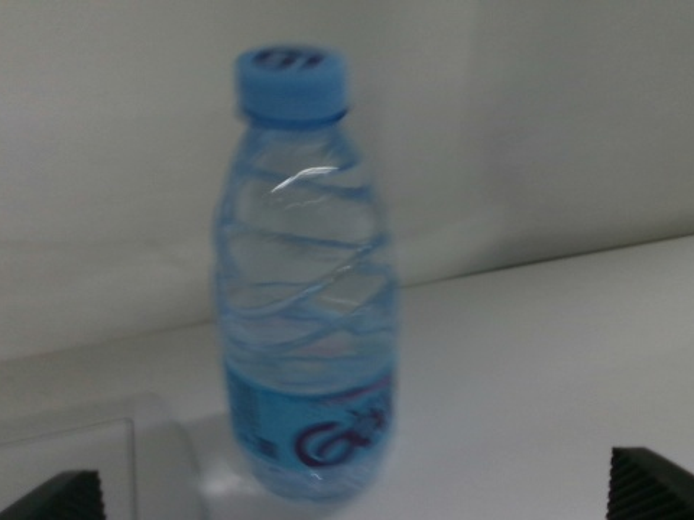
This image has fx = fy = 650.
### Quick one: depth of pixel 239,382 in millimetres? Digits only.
251

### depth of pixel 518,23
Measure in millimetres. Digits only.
293

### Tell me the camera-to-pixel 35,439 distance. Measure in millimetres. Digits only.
274

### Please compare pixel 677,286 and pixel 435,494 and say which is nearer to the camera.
pixel 435,494

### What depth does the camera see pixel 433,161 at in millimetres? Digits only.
325

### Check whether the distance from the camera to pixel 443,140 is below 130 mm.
No

